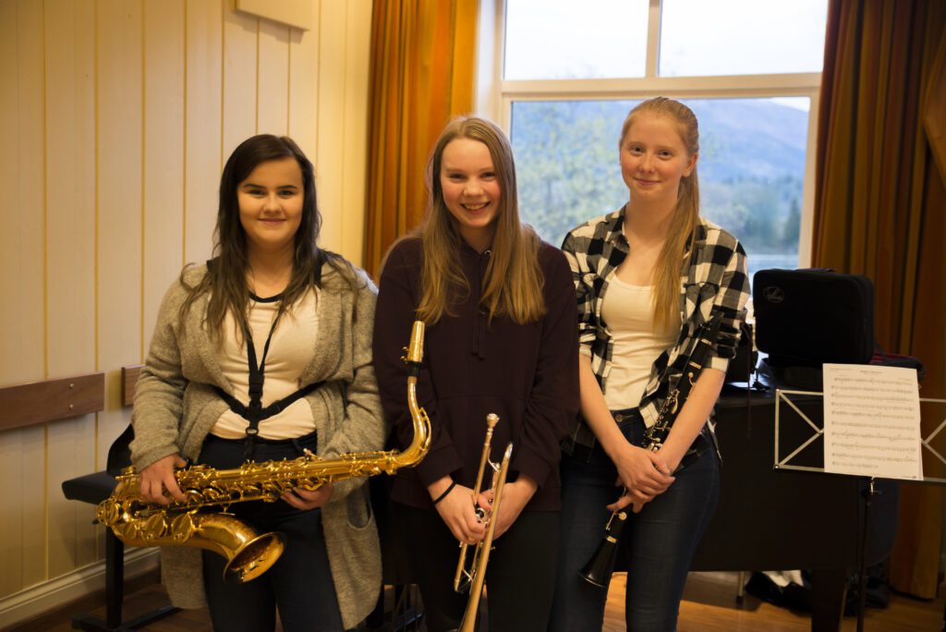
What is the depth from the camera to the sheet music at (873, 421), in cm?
207.4
